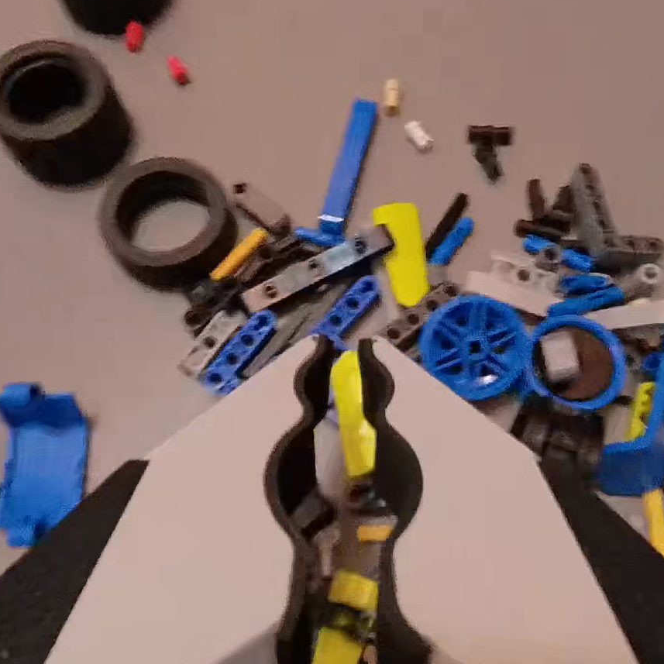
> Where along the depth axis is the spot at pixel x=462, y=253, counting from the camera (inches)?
around 8.6 in
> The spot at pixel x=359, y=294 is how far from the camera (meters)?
around 0.206 m
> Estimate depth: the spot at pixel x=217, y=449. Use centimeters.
around 9.8 cm
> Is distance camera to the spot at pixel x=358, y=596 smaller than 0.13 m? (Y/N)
N
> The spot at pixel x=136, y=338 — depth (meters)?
around 0.208 m
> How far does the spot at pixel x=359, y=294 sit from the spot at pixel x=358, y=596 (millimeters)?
around 94 mm
